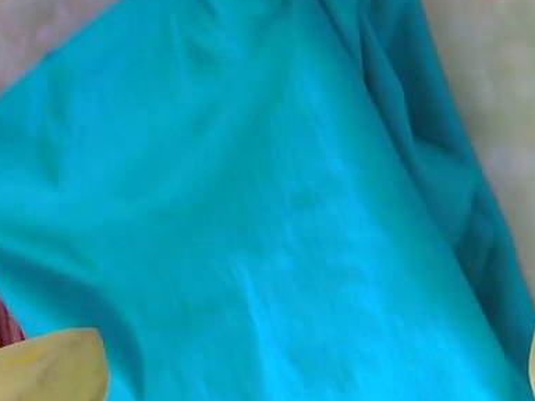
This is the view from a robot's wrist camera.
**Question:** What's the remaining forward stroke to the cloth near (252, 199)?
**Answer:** 2.9 inches

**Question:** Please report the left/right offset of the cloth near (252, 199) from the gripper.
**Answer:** 0.7 inches to the left

